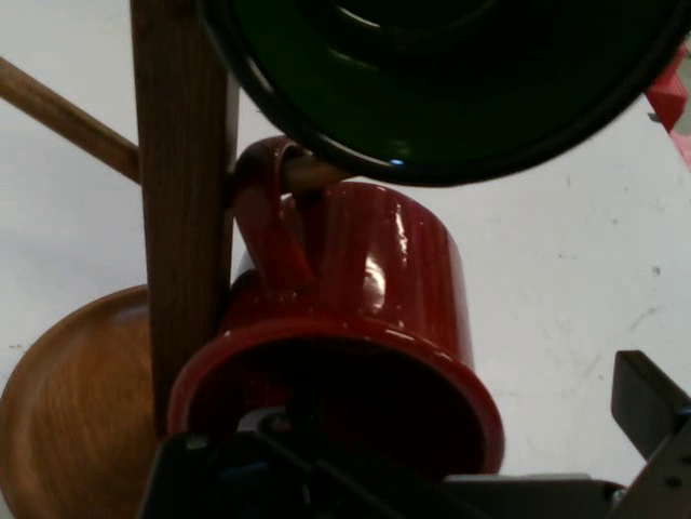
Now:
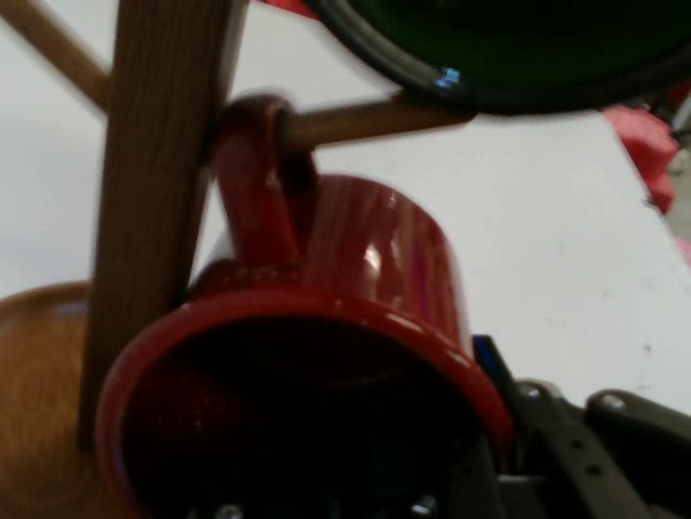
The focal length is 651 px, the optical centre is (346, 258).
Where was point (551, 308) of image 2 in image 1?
[560, 244]
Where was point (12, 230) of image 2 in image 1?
[65, 244]
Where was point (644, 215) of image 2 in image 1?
[651, 131]
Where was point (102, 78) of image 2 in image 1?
[130, 153]
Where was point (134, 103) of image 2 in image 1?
[162, 179]
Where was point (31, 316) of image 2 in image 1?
[98, 324]
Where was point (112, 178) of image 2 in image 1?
[153, 234]
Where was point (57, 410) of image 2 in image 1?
[135, 402]
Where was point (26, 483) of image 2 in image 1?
[120, 467]
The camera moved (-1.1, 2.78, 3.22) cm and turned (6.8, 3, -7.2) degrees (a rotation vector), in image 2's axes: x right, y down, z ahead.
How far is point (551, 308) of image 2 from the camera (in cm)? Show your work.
Same point in image 1: (560, 244)
Lens distortion: small
Without the rotation = (560, 244) rotated by (-6.8, -3, 7.2) degrees = (519, 346)
Parallax in y = 346 - 308 = 38 px
Pixels from centre = 346 - 258 = 88 px
Depth = (focal length · move down - pixels from centre · move ahead) / parallax = (651 · 2.78 - 88 · 3.22) / 38 = (1809.78 - 283.36) / 38 = 1526.42 / 38 = 40.2 cm
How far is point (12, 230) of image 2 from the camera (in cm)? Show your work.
Same point in image 1: (65, 244)
Lens distortion: small
Without the rotation = (65, 244) rotated by (-6.8, -3, 7.2) degrees = (22, 284)
Parallax in y = 284 - 230 = 54 px
Pixels from centre = 284 - 258 = 26 px
Depth = (focal length · move down - pixels from centre · move ahead) / parallax = (651 · 2.78 - 26 · 3.22) / 54 = (1809.78 - 83.72) / 54 = 1726.06 / 54 = 32.0 cm
